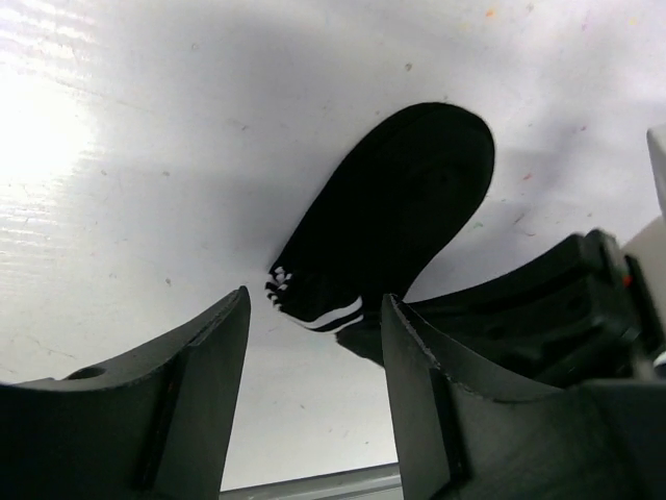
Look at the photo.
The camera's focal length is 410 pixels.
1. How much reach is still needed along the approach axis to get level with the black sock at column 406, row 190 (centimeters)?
7.2 cm.
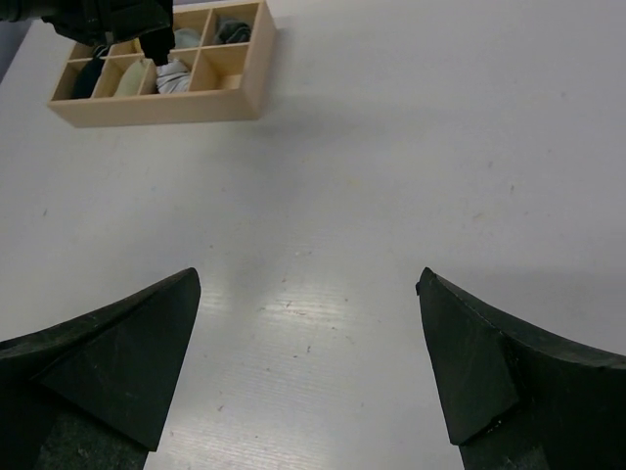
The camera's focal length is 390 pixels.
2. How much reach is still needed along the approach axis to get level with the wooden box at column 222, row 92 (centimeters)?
35.8 cm.
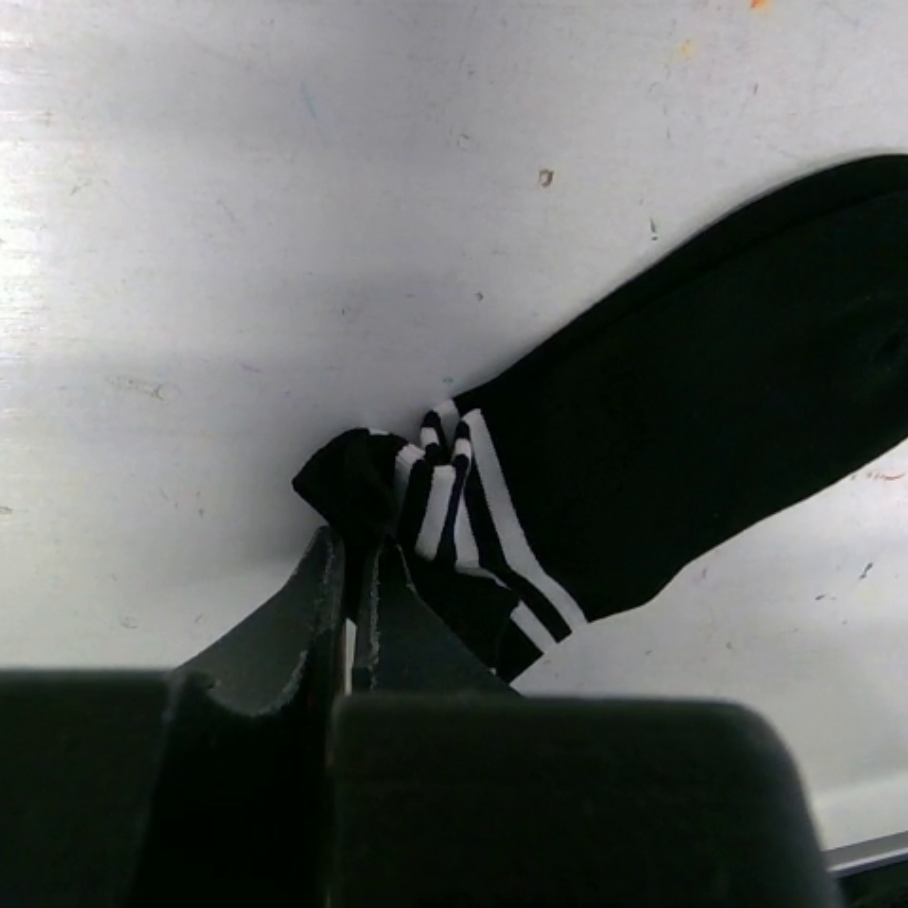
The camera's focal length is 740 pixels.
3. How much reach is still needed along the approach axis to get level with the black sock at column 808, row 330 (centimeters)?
4.0 cm.
